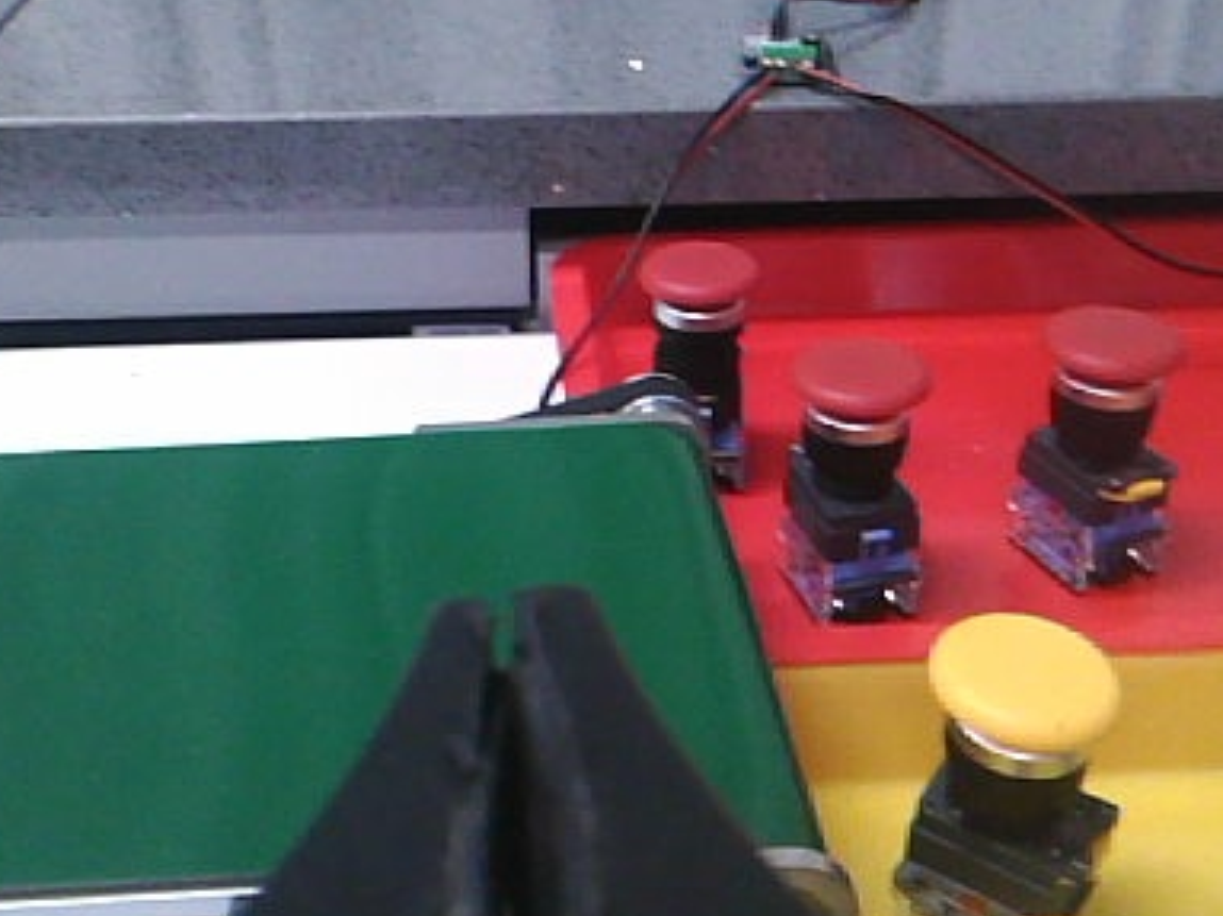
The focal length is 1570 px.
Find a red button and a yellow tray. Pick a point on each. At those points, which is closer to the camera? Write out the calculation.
Red button: at (1106, 343), depth ~ 44.2 cm
Yellow tray: at (1221, 732), depth ~ 40.0 cm
Depths: 40.0 < 44.2
Closer: yellow tray
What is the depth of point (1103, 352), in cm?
43.8
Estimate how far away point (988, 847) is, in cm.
33.3
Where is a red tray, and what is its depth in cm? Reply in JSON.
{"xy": [965, 292], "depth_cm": 61.4}
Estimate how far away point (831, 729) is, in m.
0.399
